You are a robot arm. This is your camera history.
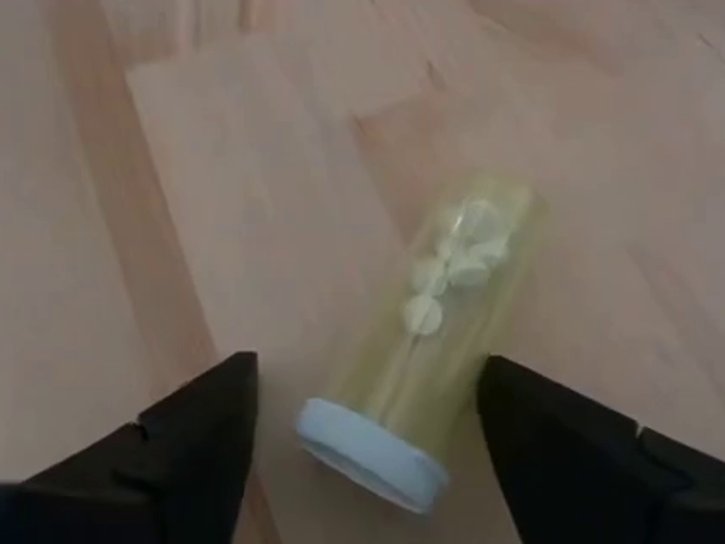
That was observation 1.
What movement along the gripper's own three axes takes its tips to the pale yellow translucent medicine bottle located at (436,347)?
0.4 inches to the right, 0.3 inches up, 0.1 inches forward
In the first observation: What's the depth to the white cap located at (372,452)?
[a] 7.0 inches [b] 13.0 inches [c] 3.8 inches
[c]
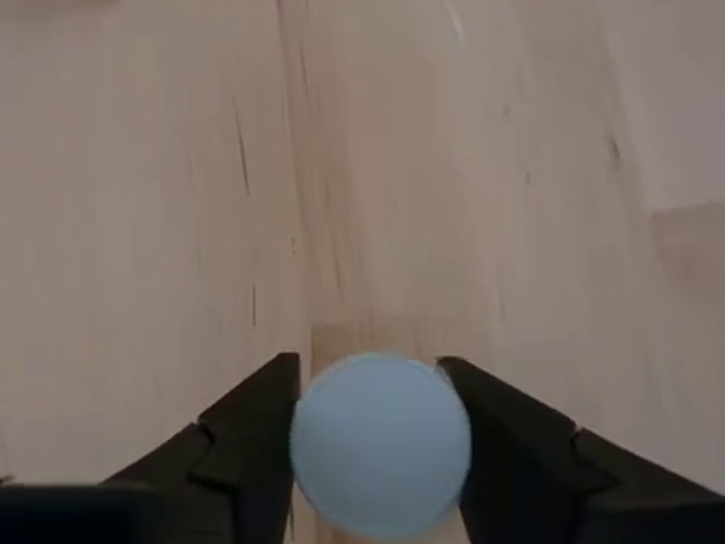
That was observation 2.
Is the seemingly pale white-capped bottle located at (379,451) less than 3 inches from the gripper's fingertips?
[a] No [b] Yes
[b]
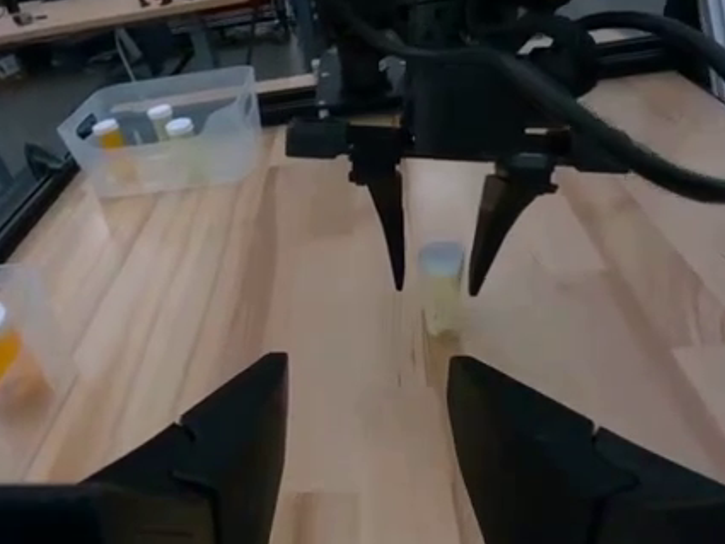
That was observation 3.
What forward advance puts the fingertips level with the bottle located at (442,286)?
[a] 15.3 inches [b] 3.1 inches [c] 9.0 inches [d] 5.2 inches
[c]
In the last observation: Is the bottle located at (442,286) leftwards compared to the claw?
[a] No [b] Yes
[a]
